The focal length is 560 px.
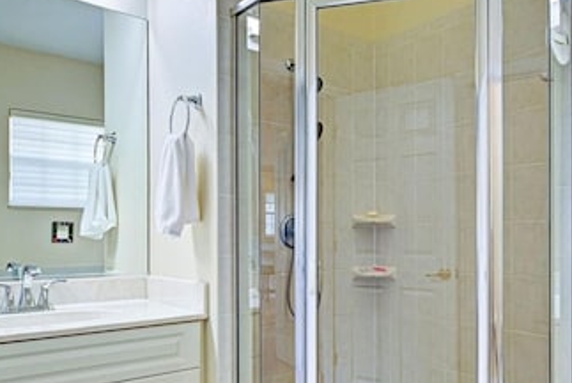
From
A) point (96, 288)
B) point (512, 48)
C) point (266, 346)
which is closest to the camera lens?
point (512, 48)

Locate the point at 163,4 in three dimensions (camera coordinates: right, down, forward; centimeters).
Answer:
(-49, -77, 246)

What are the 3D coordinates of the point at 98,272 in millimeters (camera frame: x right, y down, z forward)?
(-752, 336, 2442)

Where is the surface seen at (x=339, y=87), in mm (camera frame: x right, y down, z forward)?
(210, -389, 2111)

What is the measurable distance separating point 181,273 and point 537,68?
150cm

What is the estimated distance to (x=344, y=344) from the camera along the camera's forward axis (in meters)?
2.11

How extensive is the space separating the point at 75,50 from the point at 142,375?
1.35m

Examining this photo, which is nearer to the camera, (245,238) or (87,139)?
(245,238)

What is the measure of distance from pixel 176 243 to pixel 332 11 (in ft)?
3.52

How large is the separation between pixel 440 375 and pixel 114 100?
1.75m

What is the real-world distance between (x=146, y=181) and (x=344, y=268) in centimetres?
97

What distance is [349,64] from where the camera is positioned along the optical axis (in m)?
2.13

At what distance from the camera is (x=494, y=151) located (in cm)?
165

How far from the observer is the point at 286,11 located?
1.98 m

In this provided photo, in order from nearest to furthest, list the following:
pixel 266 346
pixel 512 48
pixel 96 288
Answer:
pixel 512 48
pixel 266 346
pixel 96 288

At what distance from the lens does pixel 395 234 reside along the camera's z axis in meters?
2.24

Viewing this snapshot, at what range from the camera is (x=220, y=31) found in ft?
6.87

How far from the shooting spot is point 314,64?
198cm

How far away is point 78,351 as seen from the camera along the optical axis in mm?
1805

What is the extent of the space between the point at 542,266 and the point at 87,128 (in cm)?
187

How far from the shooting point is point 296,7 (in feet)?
6.44

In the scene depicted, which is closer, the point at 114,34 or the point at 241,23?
the point at 241,23
